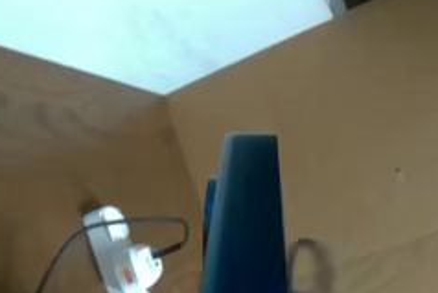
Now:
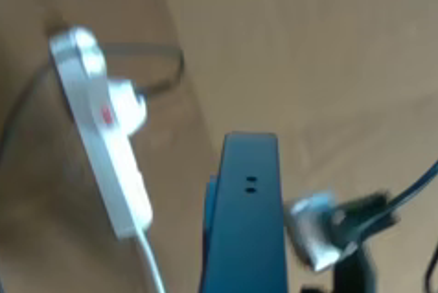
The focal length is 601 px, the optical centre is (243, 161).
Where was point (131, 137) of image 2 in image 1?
[150, 289]
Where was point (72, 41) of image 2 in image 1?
[101, 216]
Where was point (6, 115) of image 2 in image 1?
[45, 280]
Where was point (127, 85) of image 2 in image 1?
[146, 250]
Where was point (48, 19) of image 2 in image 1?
[82, 200]
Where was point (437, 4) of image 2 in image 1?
[420, 156]
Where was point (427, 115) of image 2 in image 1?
[425, 254]
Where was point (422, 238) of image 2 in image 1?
out of view
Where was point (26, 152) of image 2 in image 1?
out of view
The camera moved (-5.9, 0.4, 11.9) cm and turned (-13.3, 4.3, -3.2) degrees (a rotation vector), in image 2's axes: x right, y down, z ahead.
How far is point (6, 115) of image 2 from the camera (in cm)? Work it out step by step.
In image 1: (45, 280)
Lens distortion: small
With the camera's turn undone = (45, 280) rotated by (13.3, -4.3, 3.2) degrees = (-5, 128)
Disparity in y = 128 - 115 = 13 px
Pixels from centre = 128 - 161 = -33 px
Depth = (focal length · move down - pixels from centre · move ahead) / disparity = (601 · 0.4 - (-33) · 11.9) / 13 = (240.4 - (-392.7)) / 13 = 633.1 / 13 = 48.7 cm
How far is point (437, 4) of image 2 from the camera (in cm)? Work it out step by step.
In image 1: (420, 156)
Lens distortion: small
With the camera's turn undone = (420, 156) rotated by (13.3, -4.3, 3.2) degrees = (380, 24)
Disparity in x = 380 - 437 = -57 px
Pixels from centre = 380 - 243 = 137 px
Depth = (focal length · move right - pixels from centre · move ahead) / disparity = (601 · (-5.9) - 137 · 11.9) / (-57) = (-3545.9 - 1630.3) / (-57) = -5176.2 / (-57) = 90.8 cm
